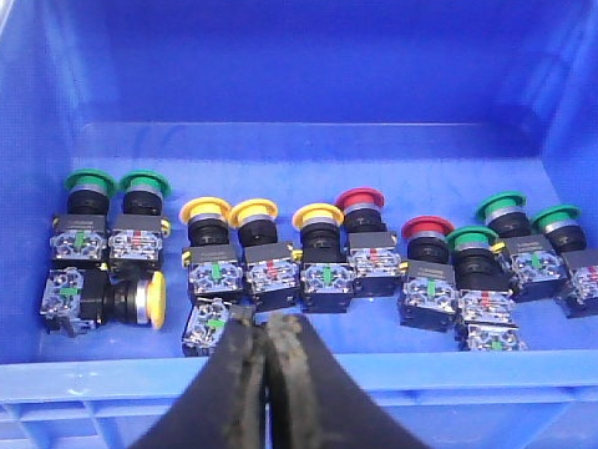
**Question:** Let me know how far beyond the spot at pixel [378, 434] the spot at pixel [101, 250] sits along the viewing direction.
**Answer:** About 0.332 meters.

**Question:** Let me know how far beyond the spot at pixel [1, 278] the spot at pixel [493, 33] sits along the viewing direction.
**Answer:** About 0.164 meters.

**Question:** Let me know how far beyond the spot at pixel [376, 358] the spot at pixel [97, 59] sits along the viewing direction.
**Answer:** About 0.232 meters.

